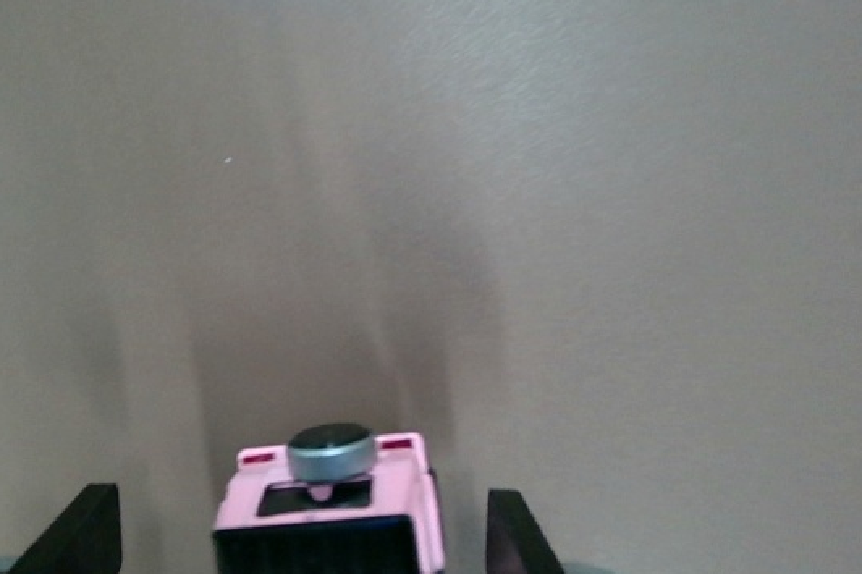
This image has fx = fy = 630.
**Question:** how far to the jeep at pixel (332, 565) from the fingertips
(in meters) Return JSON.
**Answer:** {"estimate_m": 0.040}

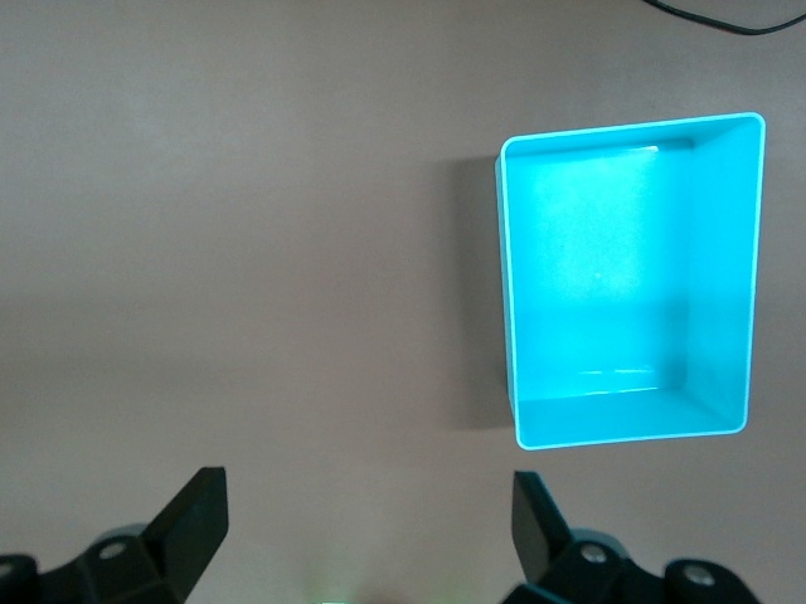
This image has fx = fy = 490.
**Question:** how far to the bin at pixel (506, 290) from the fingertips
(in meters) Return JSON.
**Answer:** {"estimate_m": 0.388}

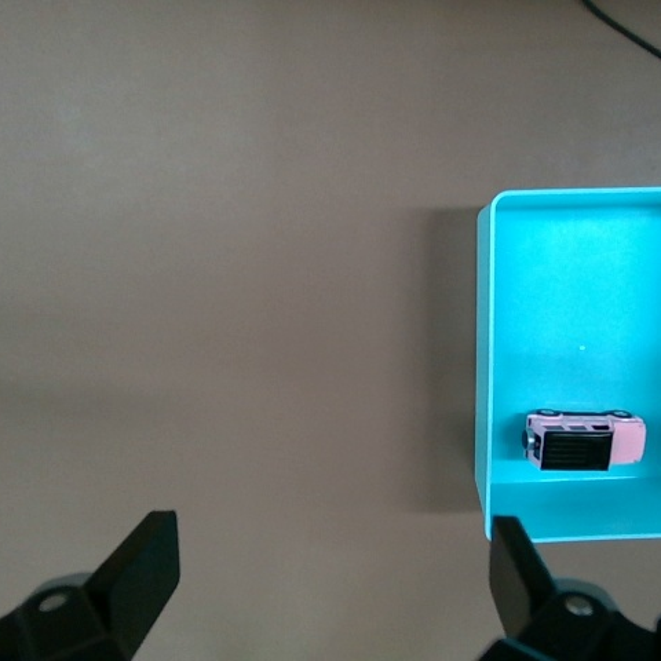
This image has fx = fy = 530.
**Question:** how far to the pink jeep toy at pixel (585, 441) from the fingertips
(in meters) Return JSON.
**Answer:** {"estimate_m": 0.425}

